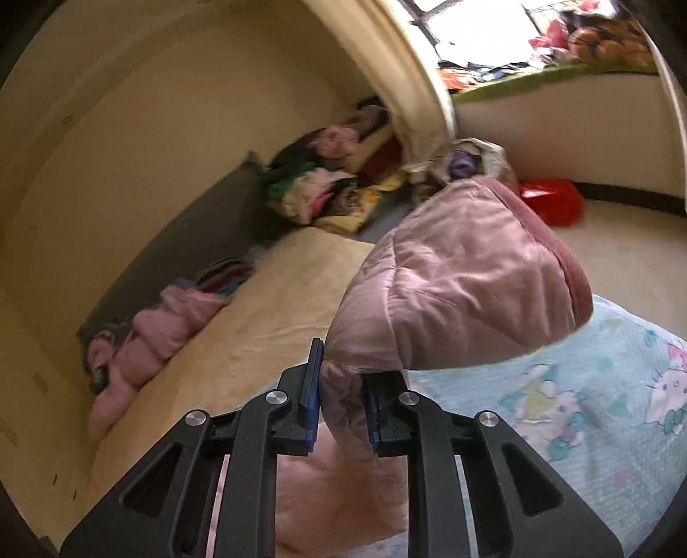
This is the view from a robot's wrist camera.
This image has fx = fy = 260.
d(the surface at (230,108), the surface at (239,187)) ... 31.8 inches
farther target (the surface at (267,336), the surface at (297,373)) ... the surface at (267,336)
the surface at (230,108) depth (from camera) ... 68.0 inches
the surface at (239,187) camera distance ... 67.7 inches
the surface at (231,350) z-depth ... 29.4 inches
measured depth of the surface at (271,269) ... 47.6 inches
